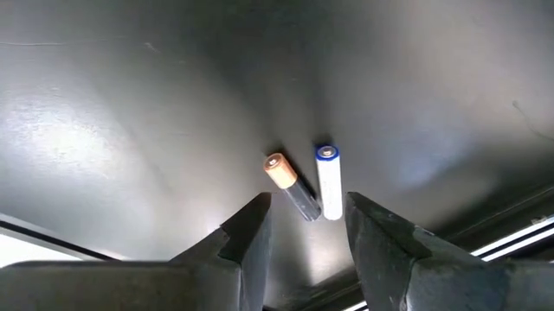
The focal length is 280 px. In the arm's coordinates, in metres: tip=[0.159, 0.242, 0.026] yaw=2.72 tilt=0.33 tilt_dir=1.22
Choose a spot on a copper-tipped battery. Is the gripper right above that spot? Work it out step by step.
Copper-tipped battery: at (290, 185)
Going straight down, the gripper lands at: (299, 158)
Offset right in the picture: about -0.004 m
Offset up in the picture: about -0.007 m
Picture right, in the arm's axes = (cos(yaw), sin(yaw)) = (cos(2.72), sin(2.72)) = (-0.912, 0.409)
Picture up, in the arm's axes = (-sin(yaw), cos(yaw)) = (-0.409, -0.912)
Move = offset right * picture right + offset up * picture up = -0.004 * (-0.912, 0.409) + (-0.007) * (-0.409, -0.912) = (0.007, 0.005) m
Goal = tip + move = (0.159, 0.242) + (0.007, 0.005) = (0.166, 0.247) m
Distance to move = sqrt(0.007^2 + 0.005^2) = 0.009 m
Lined up (within 0.02 m)? 0.009 < 0.02, so yes
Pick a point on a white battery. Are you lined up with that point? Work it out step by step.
White battery: at (329, 180)
Going straight down, the gripper lands at: (299, 158)
Offset right in the picture: about 0.014 m
Offset up in the picture: about -0.006 m
Picture right, in the arm's axes = (cos(yaw), sin(yaw)) = (cos(2.72), sin(2.72)) = (-0.912, 0.409)
Picture up, in the arm's axes = (-sin(yaw), cos(yaw)) = (-0.409, -0.912)
Move = offset right * picture right + offset up * picture up = 0.014 * (-0.912, 0.409) + (-0.006) * (-0.409, -0.912) = (-0.010, 0.011) m
Goal = tip + move = (0.159, 0.242) + (-0.010, 0.011) = (0.149, 0.253) m
Distance to move = sqrt((-0.010)^2 + 0.011^2) = 0.015 m
Lined up (within 0.02 m)? 0.015 < 0.02, so yes
